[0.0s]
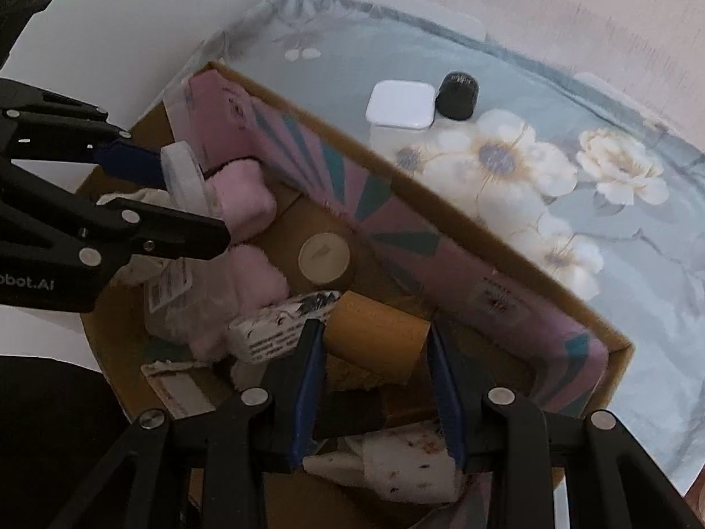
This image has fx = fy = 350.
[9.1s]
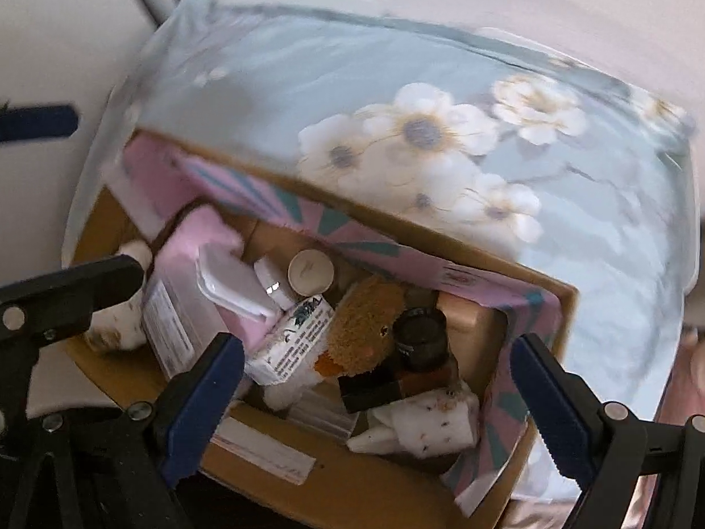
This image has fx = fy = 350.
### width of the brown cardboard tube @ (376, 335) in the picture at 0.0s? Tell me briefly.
2.2 cm

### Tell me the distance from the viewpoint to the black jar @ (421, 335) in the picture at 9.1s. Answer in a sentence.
The depth is 18.9 cm.

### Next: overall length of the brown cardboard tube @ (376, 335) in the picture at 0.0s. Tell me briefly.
Roughly 3.2 cm.

